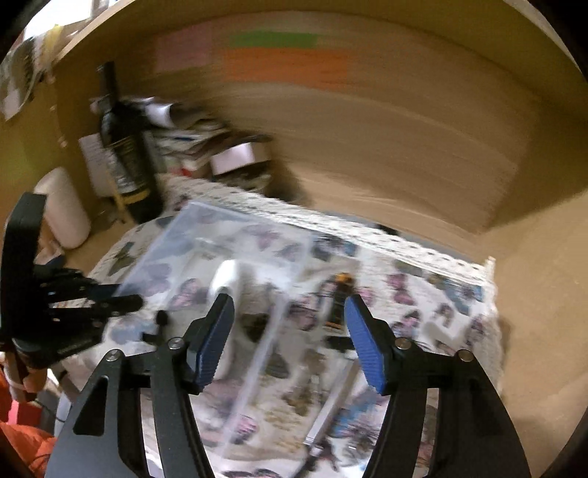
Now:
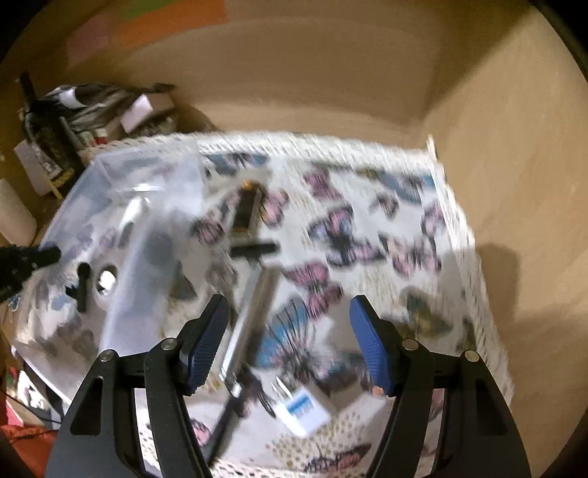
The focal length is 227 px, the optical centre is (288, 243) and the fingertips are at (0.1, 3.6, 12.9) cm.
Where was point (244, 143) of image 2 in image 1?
[339, 227]
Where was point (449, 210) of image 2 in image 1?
[490, 326]
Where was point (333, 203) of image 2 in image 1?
[406, 306]
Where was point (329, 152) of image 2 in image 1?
[409, 252]
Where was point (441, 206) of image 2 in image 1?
[484, 321]
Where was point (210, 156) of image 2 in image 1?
[305, 232]
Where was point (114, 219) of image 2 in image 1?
[198, 270]
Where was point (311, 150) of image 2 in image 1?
[394, 246]
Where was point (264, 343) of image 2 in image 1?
[340, 419]
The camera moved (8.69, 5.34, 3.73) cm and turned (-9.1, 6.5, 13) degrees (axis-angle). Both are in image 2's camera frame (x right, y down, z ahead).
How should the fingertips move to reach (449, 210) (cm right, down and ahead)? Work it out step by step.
Same point in image 1: (490, 326)
Lens distortion: too large to triangulate
Depth by eye ≈ 21.6 cm
Right of the camera ≈ 18.9 cm
Down from the camera ≈ -3.9 cm
From the fingertips = (right, down, depth) − fingertips = (18.9, -3.9, 21.6) − (0.1, 3.6, 12.9) = (18.8, -7.5, 8.7) cm
Between the fingers? no
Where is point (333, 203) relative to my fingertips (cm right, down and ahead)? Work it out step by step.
Same point in image 1: (406, 306)
Lens distortion: too large to triangulate
Depth by eye ≈ 25.2 cm
Right of the camera ≈ 5.1 cm
Down from the camera ≈ -4.6 cm
From the fingertips = (right, down, depth) − fingertips = (5.1, -4.6, 25.2) − (0.1, 3.6, 12.9) = (5.0, -8.2, 12.3) cm
Between the fingers? no
